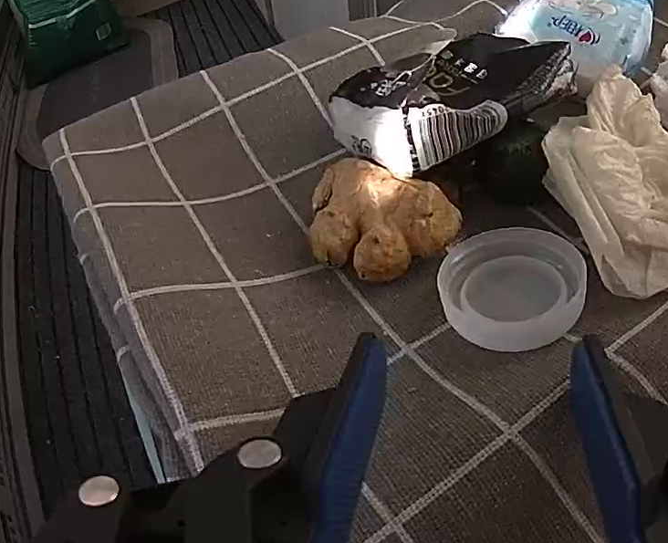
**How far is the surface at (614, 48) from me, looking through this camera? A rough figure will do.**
About 189 mm.

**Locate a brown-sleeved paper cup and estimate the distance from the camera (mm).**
I can't spot any brown-sleeved paper cup.

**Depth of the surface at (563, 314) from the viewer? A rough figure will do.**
That's 134 mm.

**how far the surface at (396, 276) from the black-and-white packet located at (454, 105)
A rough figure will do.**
Around 54 mm, point to point.

